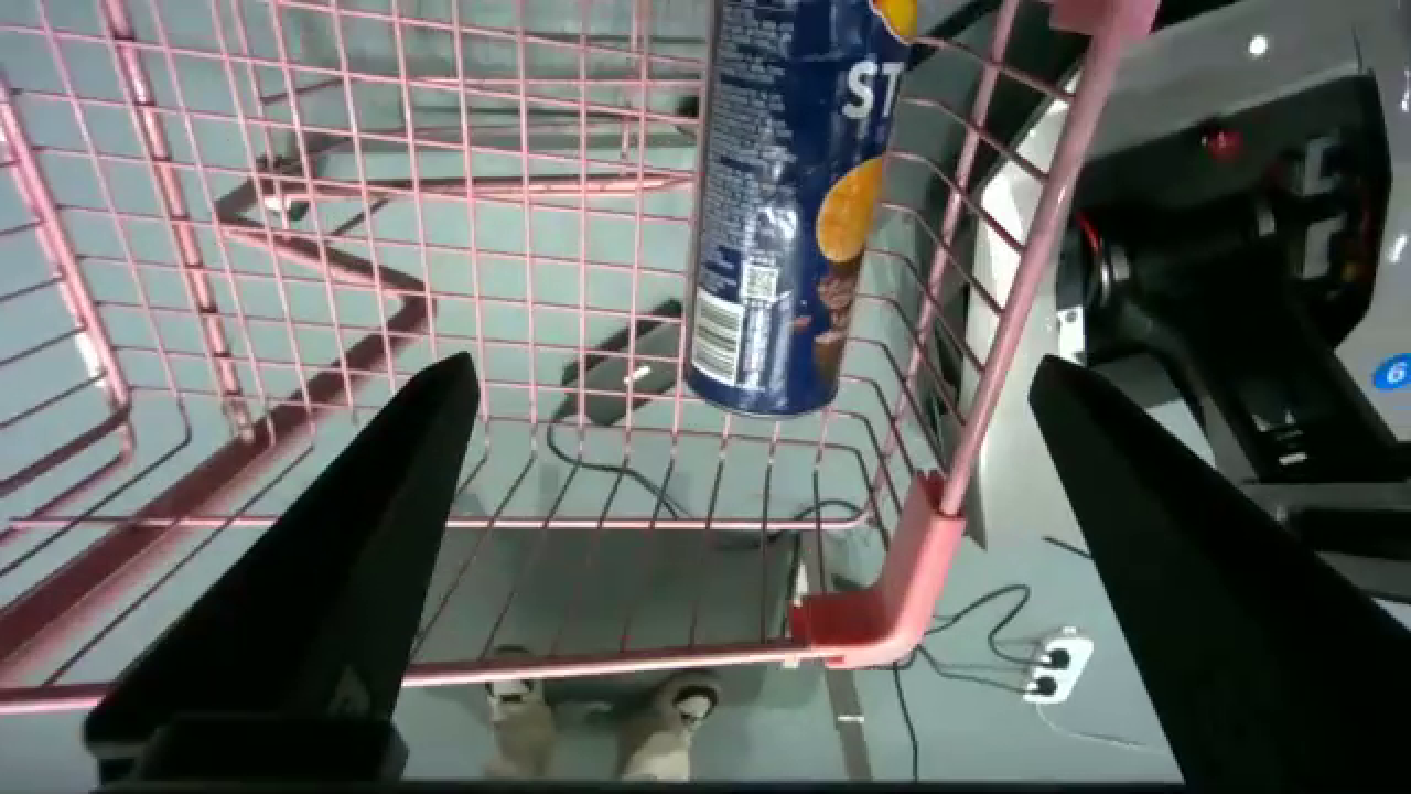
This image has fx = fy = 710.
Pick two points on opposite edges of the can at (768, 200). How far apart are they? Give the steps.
Actual span ≈ 6.3 cm
Edges: (698, 192), (871, 212)
Span in pixels = √((871 - 698)² + (212 - 192)²) = 174 px
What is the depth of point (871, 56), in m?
0.221
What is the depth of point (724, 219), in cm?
25.8
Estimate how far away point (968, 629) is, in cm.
130.2
